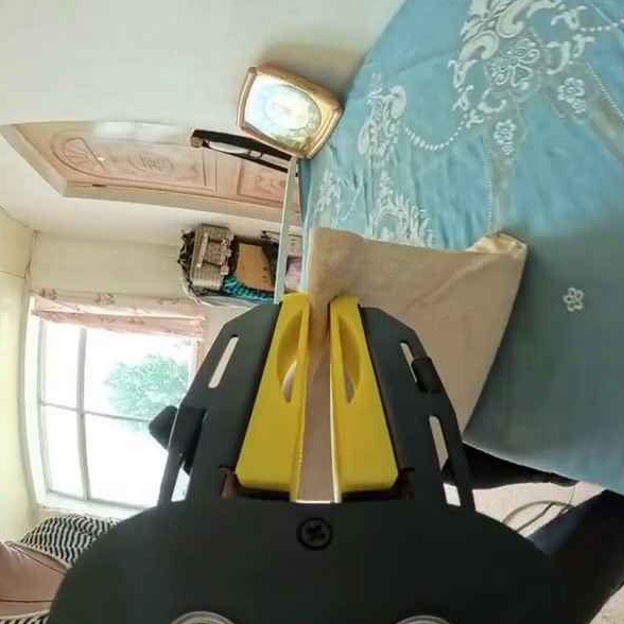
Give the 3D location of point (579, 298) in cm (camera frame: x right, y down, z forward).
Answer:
(25.1, -1.1, 21.1)

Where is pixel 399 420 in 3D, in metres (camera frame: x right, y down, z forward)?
(0.022, 0.028, 0.072)

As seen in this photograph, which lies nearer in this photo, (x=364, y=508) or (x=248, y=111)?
(x=364, y=508)

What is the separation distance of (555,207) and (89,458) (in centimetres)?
449.0

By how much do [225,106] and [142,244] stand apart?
7.840ft

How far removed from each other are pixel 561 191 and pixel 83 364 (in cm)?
403.5

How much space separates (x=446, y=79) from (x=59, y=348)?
412.5cm

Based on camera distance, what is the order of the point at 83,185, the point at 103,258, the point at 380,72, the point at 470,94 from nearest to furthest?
the point at 470,94, the point at 380,72, the point at 83,185, the point at 103,258

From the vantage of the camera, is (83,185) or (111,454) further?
(111,454)

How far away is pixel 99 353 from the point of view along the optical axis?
292.8cm

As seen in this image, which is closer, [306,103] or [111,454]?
[306,103]

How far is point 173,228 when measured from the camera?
8.128 feet

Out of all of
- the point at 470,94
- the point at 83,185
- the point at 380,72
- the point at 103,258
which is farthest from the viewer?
the point at 103,258

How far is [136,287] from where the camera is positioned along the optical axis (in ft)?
9.330

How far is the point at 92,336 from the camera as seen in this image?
2.909 meters

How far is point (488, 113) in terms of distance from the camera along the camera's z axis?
0.316 meters

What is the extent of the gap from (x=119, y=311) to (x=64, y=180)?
144.4 cm

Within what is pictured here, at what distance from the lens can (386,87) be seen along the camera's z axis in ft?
1.945

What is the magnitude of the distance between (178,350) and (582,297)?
3.409m

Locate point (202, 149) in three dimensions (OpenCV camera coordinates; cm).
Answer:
(-60.3, -88.4, 141.9)

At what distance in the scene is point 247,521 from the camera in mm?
46

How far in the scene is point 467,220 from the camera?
370 mm

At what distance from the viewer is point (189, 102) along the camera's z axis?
96.2cm
